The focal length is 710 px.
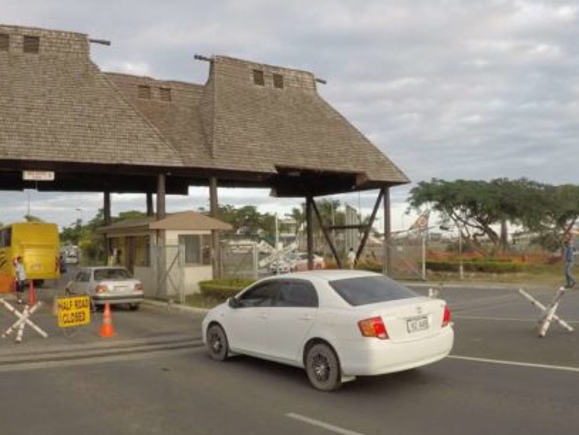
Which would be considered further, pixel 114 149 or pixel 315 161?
pixel 315 161

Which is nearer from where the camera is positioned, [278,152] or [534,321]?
[534,321]

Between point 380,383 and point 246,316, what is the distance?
7.57 ft

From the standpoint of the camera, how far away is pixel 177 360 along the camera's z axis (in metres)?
11.8

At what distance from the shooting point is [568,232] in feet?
74.3

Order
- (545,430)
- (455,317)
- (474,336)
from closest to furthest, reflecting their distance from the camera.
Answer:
1. (545,430)
2. (474,336)
3. (455,317)

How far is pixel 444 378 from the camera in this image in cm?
974

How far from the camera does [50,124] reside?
22914 millimetres

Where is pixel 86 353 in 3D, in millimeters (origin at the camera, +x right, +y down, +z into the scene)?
(-3771, 2508, 12814)

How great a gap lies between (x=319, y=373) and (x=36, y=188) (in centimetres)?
2417

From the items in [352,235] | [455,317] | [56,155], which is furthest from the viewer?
[352,235]

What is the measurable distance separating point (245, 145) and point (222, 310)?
1580 cm

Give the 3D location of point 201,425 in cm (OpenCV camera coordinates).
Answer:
(-96, 223, 756)

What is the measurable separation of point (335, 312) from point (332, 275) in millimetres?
959

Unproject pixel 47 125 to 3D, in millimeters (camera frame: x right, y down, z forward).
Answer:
(-8023, -3040, 22799)

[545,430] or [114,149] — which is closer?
[545,430]

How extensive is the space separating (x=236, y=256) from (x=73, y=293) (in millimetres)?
12607

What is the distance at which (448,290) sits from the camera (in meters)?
26.3

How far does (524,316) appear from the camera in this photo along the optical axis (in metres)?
16.9

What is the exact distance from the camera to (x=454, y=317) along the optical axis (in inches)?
672

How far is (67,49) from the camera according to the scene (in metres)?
25.7

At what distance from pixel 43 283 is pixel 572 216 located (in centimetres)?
4337

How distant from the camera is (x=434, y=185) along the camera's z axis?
60938 millimetres
